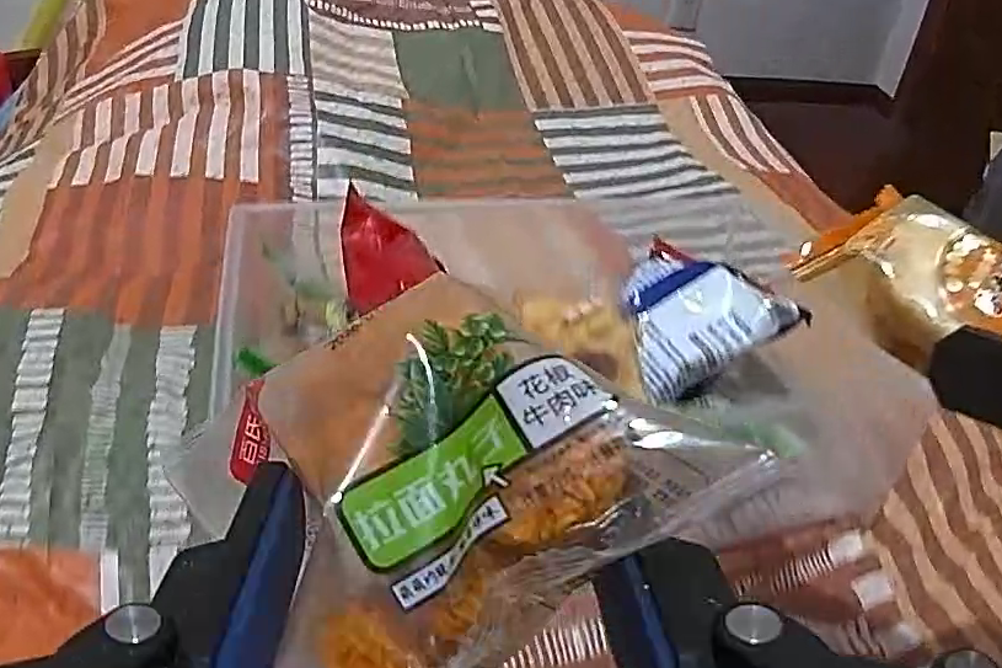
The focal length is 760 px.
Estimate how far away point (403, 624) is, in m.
0.089
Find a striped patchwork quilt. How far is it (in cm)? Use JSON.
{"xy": [17, 373], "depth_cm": 29.0}
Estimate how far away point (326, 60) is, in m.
0.585
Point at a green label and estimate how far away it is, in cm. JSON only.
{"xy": [414, 501], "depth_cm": 9.2}
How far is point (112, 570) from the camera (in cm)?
24.3
